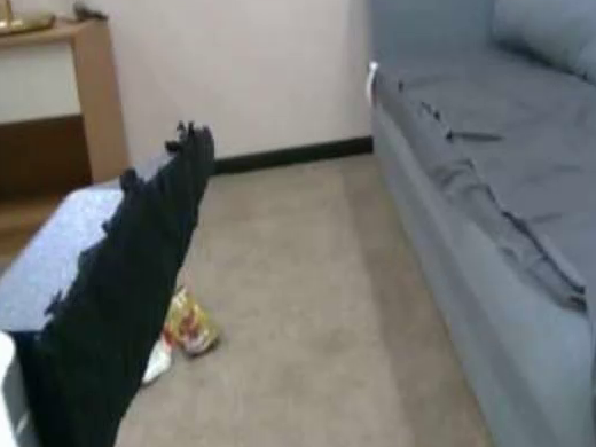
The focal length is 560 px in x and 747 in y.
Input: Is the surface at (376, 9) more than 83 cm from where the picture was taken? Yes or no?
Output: Yes.
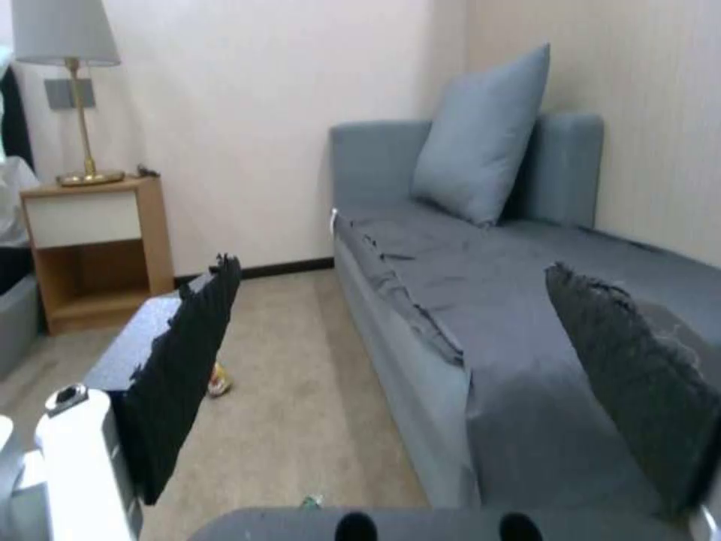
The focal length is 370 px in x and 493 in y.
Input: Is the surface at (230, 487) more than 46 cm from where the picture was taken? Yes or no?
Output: Yes.
